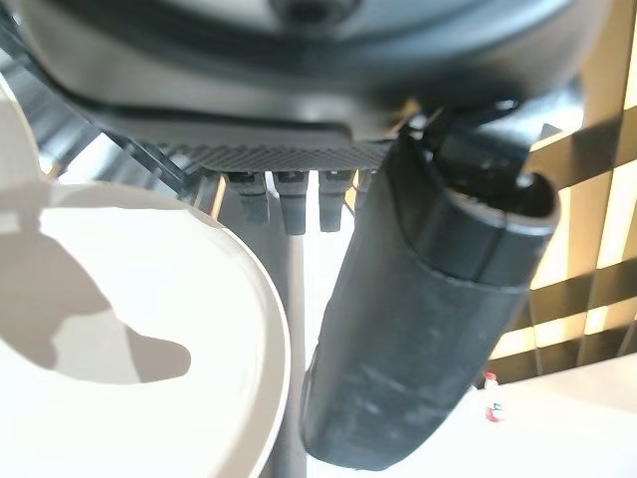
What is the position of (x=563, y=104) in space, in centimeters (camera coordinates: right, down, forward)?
(3.9, -2.5, 5.1)

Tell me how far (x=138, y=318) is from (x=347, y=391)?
0.171 meters

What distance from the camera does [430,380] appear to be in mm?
62

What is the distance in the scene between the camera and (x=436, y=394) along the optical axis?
64 mm

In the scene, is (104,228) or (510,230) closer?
(510,230)

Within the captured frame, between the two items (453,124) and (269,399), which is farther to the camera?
(269,399)

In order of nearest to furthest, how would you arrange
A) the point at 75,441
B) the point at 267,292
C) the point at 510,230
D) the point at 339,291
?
the point at 510,230, the point at 339,291, the point at 75,441, the point at 267,292

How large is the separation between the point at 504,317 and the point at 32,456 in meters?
0.200

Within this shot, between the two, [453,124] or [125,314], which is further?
[125,314]

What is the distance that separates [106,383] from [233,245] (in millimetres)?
105

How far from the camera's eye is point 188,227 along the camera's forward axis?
0.680 ft

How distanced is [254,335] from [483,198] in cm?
18.0

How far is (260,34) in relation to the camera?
40mm

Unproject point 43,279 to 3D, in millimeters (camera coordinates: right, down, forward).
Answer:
(-159, 14, 168)

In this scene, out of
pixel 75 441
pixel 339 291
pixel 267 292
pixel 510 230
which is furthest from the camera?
pixel 267 292

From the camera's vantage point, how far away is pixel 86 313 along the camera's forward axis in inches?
6.94

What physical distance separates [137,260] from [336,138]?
0.185m

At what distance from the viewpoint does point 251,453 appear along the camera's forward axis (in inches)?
6.39

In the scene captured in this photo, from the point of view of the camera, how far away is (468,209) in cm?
4.6

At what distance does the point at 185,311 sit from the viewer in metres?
0.199

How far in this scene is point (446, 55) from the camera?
4.3 cm

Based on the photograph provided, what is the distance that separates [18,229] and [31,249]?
1.2 cm

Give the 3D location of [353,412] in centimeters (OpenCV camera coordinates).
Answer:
(0.5, 3.8, 7.2)
